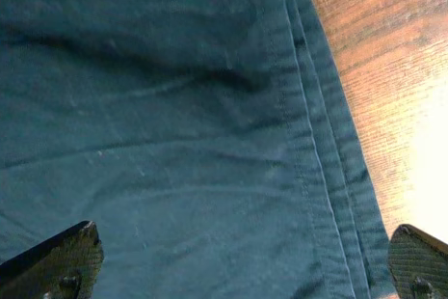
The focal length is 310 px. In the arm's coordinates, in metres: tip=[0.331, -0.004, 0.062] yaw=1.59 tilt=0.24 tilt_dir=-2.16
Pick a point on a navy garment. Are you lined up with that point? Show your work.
Navy garment: pixel (145, 116)
Spot straight below the gripper: (273, 149)
Offset right in the picture ≈ -0.072 m
Offset up in the picture ≈ 0.014 m
Picture right, in the arm's axes = (cos(yaw), sin(yaw)) = (cos(1.59), sin(1.59)) = (-0.019, 1.000)
Picture up, in the arm's axes = (-sin(yaw), cos(yaw)) = (-1.000, -0.019)
Move = offset right × picture right + offset up × picture up = -0.072 × (-0.019, 1.000) + 0.014 × (-1.000, -0.019) = (-0.013, -0.072) m
Target = tip + move = (0.331, -0.004) + (-0.013, -0.072) = (0.318, -0.076) m
Length of the move = √((-0.013)² + (-0.072)²) = 0.073 m
Lined up (within 0.02 m)? 0.073 ≥ 0.02, so no
